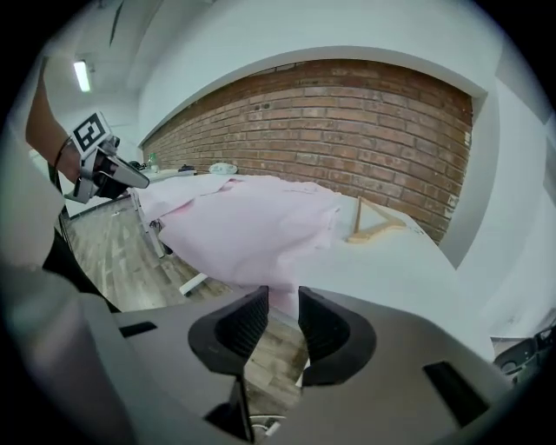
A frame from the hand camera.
line length point (245, 266) to the brick wall at (347, 131) = 67.0 cm.
line length point (227, 163) to point (381, 216) = 90.9 cm.
line length point (190, 171) to point (175, 145) = 64.3 cm.
line length point (392, 246) to point (172, 168) = 227.9 cm.
